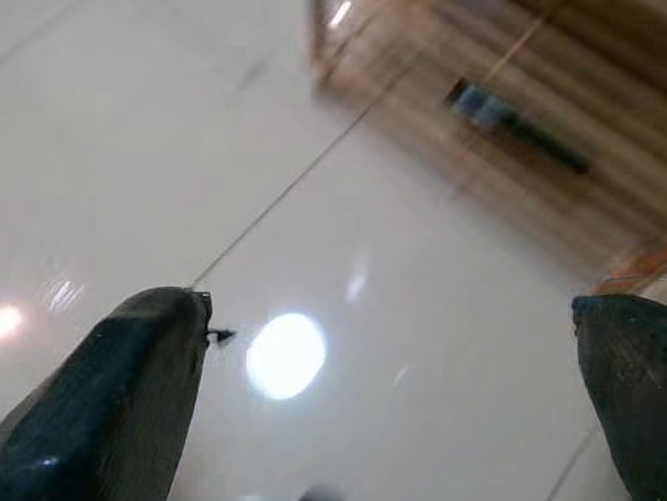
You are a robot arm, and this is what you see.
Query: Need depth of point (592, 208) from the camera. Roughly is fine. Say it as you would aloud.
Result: Eight hundred twenty-one millimetres
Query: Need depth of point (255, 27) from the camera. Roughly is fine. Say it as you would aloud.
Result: Nine hundred seventy-five millimetres
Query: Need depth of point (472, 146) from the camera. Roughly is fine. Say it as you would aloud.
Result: Eight hundred sixty-two millimetres
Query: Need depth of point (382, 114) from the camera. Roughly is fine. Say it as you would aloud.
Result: Nine hundred three millimetres
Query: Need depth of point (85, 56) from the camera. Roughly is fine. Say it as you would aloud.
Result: Nine hundred sixty-three millimetres
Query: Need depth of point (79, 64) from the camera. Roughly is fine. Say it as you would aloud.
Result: Nine hundred fifty-seven millimetres
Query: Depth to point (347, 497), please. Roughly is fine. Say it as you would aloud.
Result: Six hundred seventy-six millimetres
